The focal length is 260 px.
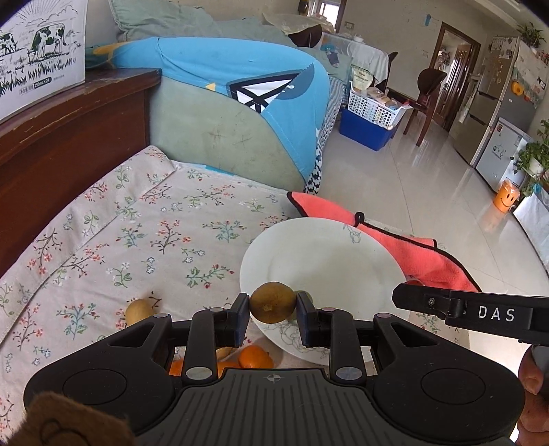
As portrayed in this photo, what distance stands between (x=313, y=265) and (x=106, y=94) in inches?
14.35

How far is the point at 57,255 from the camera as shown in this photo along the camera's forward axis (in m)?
0.230

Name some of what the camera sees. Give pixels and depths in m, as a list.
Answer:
- brown kiwi (272,306): 0.139 m
- plate (329,254): 0.326 m

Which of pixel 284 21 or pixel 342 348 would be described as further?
pixel 284 21

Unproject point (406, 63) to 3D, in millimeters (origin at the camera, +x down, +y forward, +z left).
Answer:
(-2908, 3133, -2188)

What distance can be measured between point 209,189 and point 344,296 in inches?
10.45

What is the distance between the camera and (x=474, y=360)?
0.053 m

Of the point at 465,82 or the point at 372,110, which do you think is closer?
the point at 372,110

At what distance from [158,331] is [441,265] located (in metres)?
0.360

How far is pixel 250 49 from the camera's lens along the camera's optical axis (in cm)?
31.3

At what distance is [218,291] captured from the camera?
264mm

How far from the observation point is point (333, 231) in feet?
1.134

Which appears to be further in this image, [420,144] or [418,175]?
[420,144]

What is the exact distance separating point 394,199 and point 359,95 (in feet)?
2.643

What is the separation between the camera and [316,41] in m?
1.598

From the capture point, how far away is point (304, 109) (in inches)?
13.93

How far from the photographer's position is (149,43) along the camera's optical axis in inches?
12.70

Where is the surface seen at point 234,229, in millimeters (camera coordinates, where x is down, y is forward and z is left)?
(-11, 345, 55)
